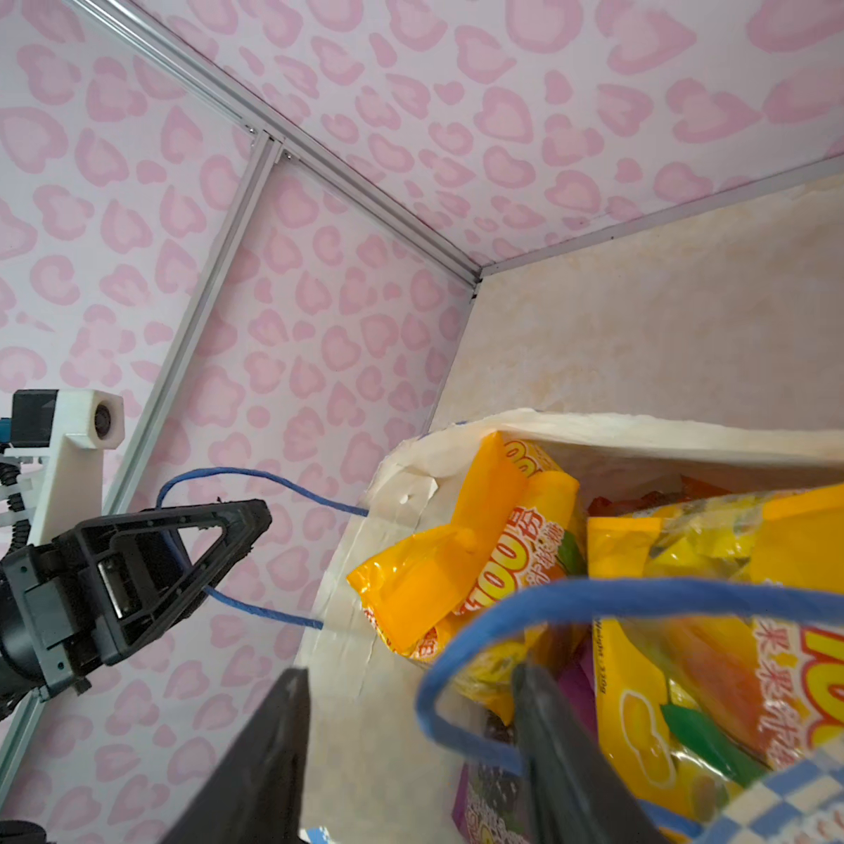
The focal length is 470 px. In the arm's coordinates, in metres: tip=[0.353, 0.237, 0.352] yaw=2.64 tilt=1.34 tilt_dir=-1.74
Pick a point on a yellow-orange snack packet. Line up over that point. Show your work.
Yellow-orange snack packet: at (507, 546)
Going straight down, the gripper lands at: (743, 752)
Error right in the image ≈ -0.071 m
Error up in the image ≈ 0.094 m
Image right, in the arm's axes = (cos(yaw), sin(yaw)) = (cos(2.64), sin(2.64)) = (-0.877, 0.481)
Image up, in the arm's axes = (-sin(yaw), cos(yaw)) = (-0.481, -0.877)
Move = error right × image right + error up × image up = -0.071 × (-0.877, 0.481) + 0.094 × (-0.481, -0.877) = (0.017, -0.117) m
New position = tip + move = (0.353, 0.237) + (0.017, -0.117) = (0.370, 0.120) m
Length of the move = √(0.017² + (-0.117)²) = 0.118 m
Already lined up (within 0.02 m)? 0.118 ≥ 0.02, so no
